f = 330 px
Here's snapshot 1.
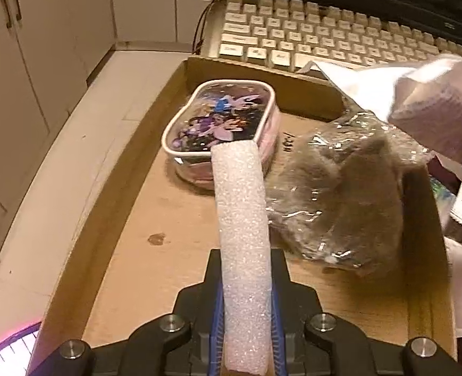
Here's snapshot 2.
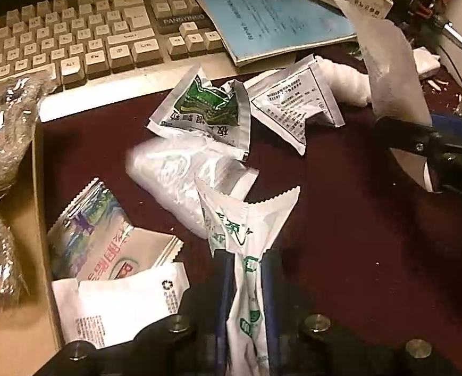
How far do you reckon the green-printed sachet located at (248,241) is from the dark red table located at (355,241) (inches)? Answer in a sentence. The distance is about 4.3 inches.
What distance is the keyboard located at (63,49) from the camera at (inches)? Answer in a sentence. I'd estimate 10.2 inches.
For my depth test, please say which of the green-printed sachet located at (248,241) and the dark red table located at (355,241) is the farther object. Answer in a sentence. The more distant is the dark red table.
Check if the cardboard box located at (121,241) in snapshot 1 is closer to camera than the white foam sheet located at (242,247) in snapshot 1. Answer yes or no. no
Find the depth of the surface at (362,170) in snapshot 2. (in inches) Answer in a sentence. The surface at (362,170) in snapshot 2 sits about 10.1 inches away.
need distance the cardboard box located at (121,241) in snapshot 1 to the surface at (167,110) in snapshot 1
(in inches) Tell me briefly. Best guess: 4.3 inches.
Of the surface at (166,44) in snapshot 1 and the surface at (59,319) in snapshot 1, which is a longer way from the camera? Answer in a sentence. The surface at (166,44) in snapshot 1 is deeper.
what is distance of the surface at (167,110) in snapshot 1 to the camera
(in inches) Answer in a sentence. The camera is 9.8 inches from the surface at (167,110) in snapshot 1.
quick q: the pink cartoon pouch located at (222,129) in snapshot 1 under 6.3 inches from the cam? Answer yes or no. no
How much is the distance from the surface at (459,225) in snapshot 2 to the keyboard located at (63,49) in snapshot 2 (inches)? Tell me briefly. Close to 15.6 inches.
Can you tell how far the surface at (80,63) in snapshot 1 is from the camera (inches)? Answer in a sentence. I'd say 49.5 inches.
